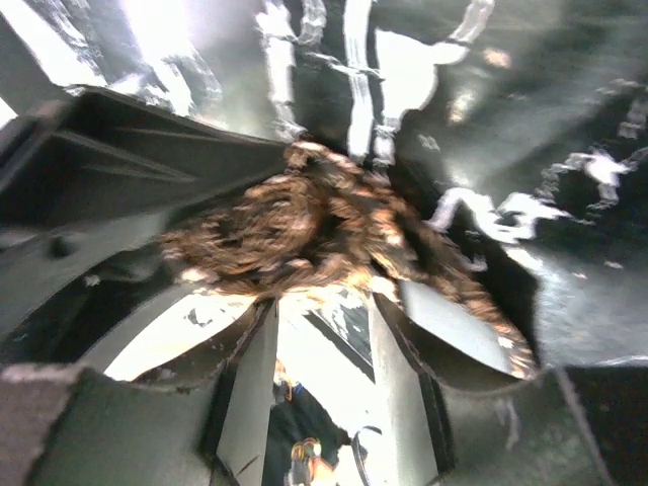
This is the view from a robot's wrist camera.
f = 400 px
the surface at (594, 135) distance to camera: 2.7 inches
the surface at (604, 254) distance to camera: 3.3 inches
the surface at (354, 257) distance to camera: 5.9 inches
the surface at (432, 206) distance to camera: 4.6 inches
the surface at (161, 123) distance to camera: 5.6 inches
